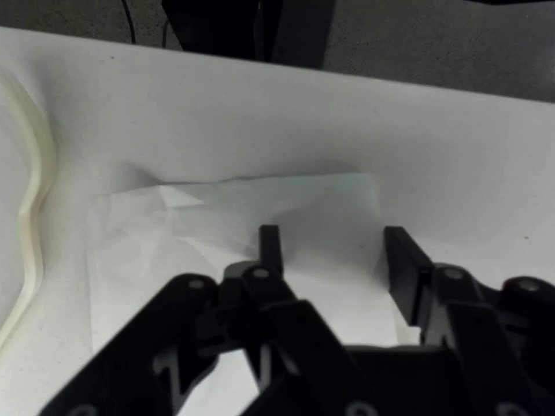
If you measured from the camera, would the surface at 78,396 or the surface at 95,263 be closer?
surface at 78,396
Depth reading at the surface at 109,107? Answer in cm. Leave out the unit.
18.2
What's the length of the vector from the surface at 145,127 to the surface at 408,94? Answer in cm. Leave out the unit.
11.4
